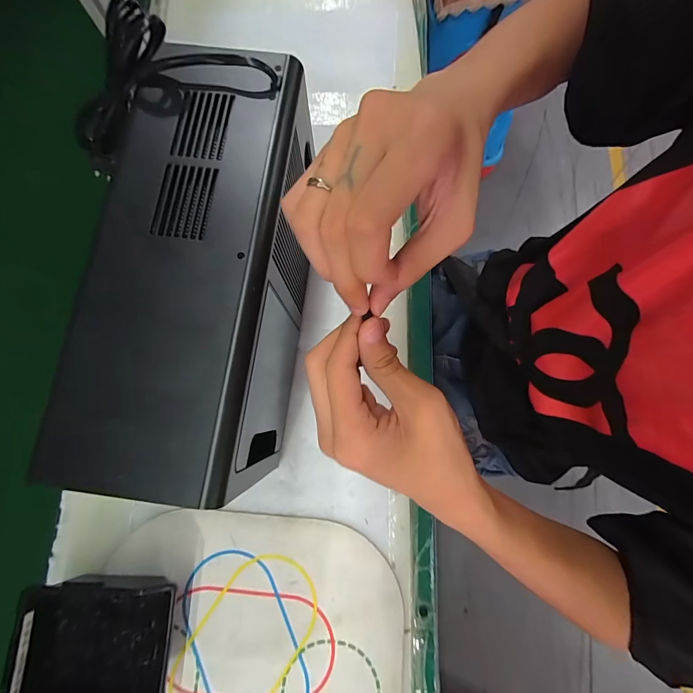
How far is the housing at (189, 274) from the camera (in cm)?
33.8
